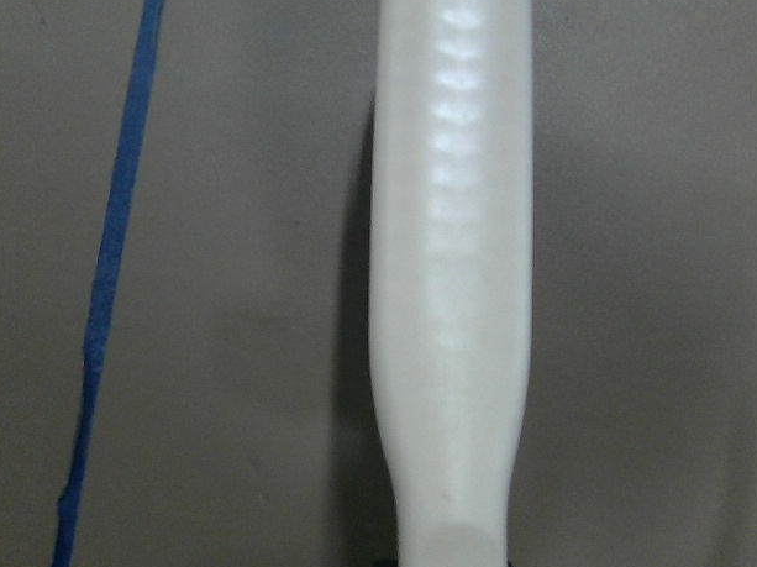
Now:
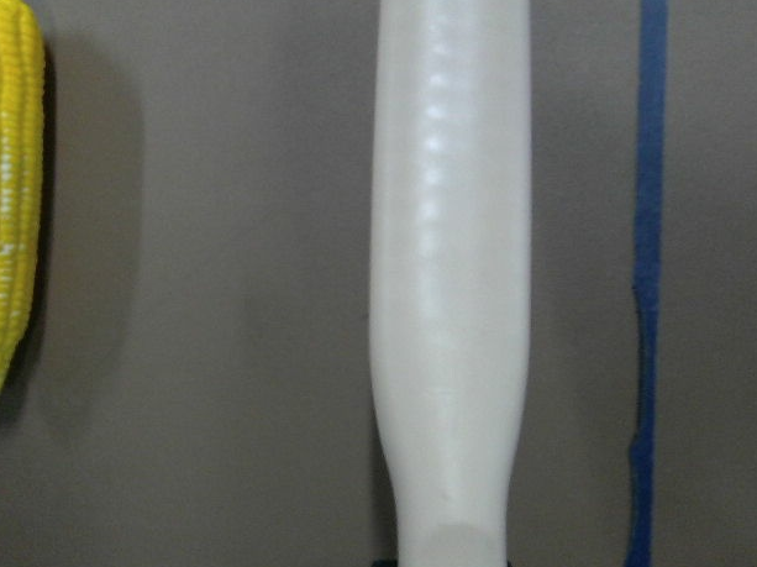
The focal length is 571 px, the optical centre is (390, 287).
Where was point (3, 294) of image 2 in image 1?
out of view
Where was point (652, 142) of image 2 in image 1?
[119, 211]
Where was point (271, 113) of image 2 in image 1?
out of view
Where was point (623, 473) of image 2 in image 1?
[52, 520]
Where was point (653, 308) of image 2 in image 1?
[100, 366]
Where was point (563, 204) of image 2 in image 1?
[33, 256]
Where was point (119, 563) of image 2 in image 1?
out of view
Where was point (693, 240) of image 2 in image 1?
[142, 308]
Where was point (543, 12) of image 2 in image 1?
[40, 69]
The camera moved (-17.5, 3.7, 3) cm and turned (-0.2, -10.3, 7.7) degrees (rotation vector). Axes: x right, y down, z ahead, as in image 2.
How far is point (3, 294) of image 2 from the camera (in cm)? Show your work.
Match in image 1: out of view, so can't triangulate
Estimated depth ≈ 25.6 cm
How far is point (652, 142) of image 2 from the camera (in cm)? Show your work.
Match in image 1: (119, 211)
Lens distortion: small
Corrected for the turn = (119, 211) rotated by (0.2, 10.3, -7.7) degrees = (229, 242)
Shift in x = 229 - 652 = -423 px
Pixels from centre = 229 - 390 = -161 px
Depth = (focal length × move right - pixels from centre × move ahead) / shift = (571 × (-17.5) - (-161) × 3) / (-423) = (-9992.5 - (-483)) / (-423) = -9509.5 / (-423) = 22.5 cm
